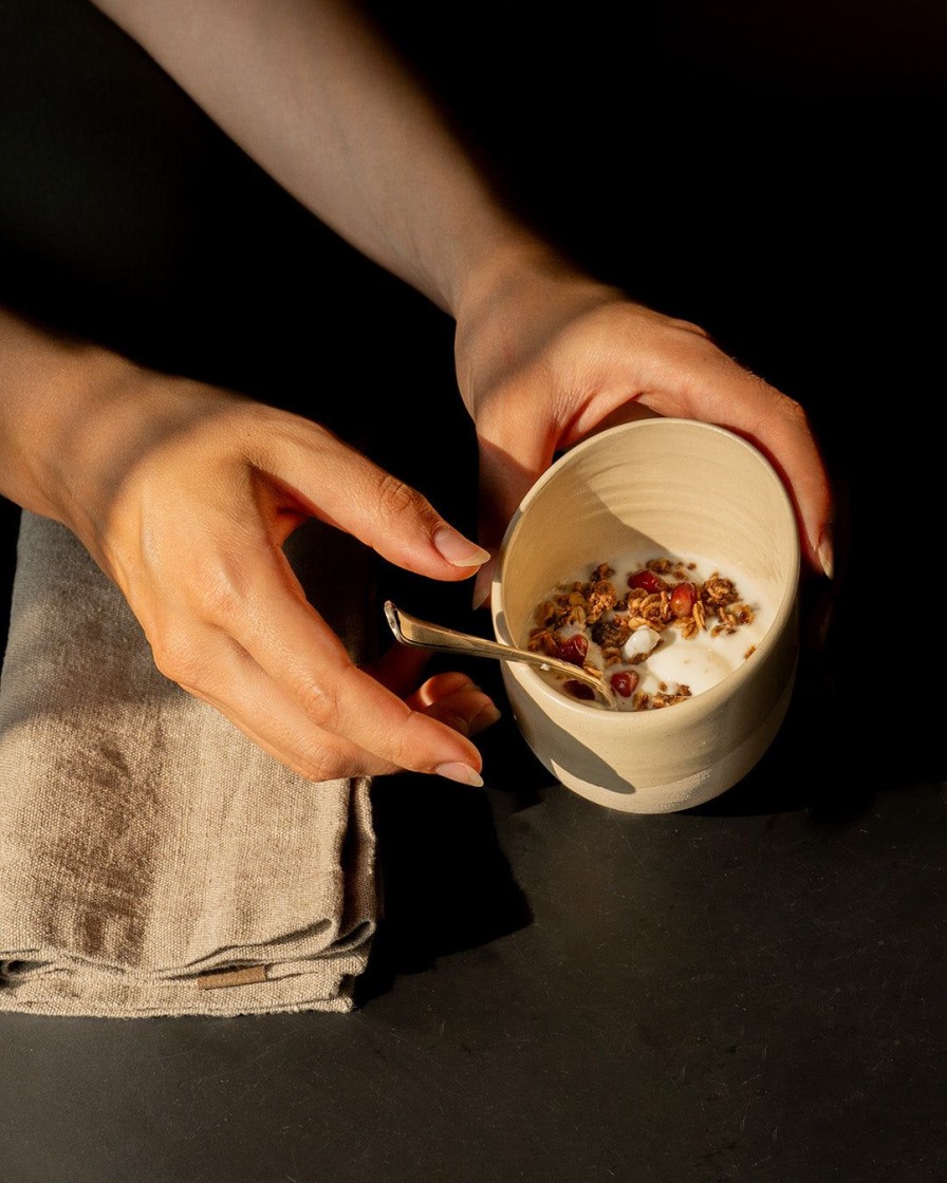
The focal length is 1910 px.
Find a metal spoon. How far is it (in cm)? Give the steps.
Position in the image: (484, 650)
Endpoints: (385, 614), (610, 688)
Size in pixels = √((610 − 385)² + (688 − 614)²) = 237 px
Physical size ≈ 6.6 cm
Depth = focal length × physical size / size in pixels = 1910 × 6.6 / 237 = 53.2 cm
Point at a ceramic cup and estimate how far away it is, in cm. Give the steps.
Position in the image: (676, 521)
Endpoints: (644, 811), (662, 421)
Size in pixels = √((662 − 644)² + (811 − 421)²) = 390 px
Physical size ≈ 11.2 cm
Depth = focal length × physical size / size in pixels = 1910 × 11.2 / 390 = 54.9 cm
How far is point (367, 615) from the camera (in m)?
0.611
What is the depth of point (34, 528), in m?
0.633
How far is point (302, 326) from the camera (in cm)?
72.7
